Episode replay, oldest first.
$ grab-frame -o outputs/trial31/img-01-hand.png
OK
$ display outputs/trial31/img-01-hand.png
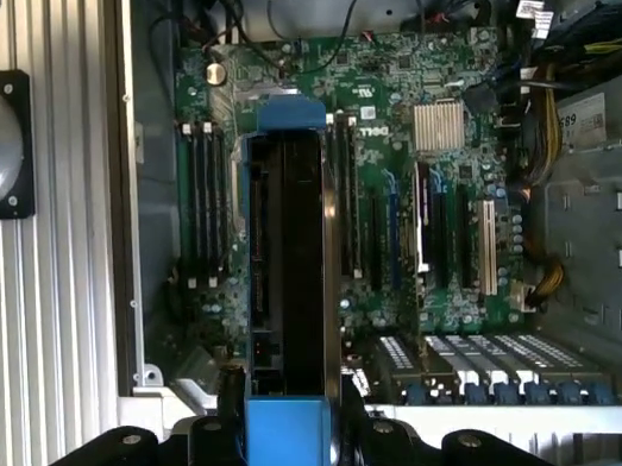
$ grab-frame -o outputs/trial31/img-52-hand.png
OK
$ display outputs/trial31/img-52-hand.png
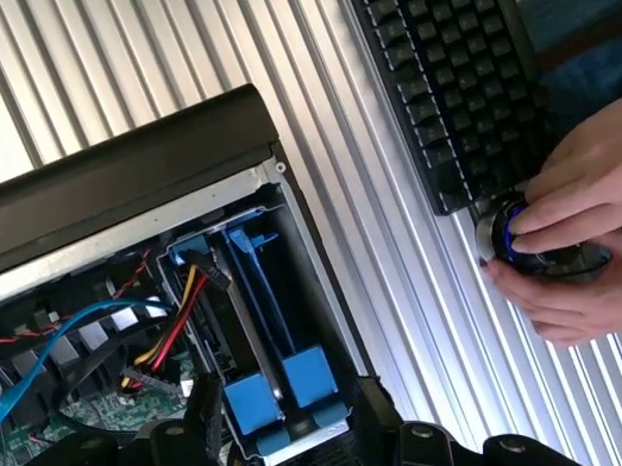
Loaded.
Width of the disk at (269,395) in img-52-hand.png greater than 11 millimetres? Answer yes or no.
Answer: yes
